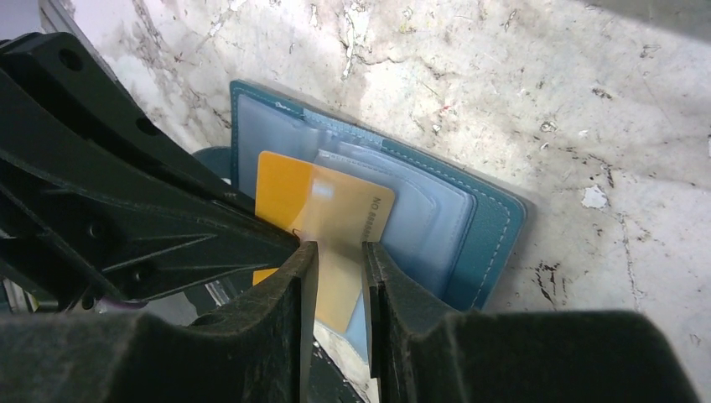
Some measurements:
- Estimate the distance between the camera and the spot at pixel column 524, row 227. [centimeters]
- roughly 11.2 cm
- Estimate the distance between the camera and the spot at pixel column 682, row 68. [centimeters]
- roughly 8.0 cm
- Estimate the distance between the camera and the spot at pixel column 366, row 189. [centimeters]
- roughly 14.1 cm
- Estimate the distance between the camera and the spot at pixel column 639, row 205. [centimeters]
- roughly 9.1 cm
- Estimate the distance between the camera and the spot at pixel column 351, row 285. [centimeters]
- roughly 16.4 cm
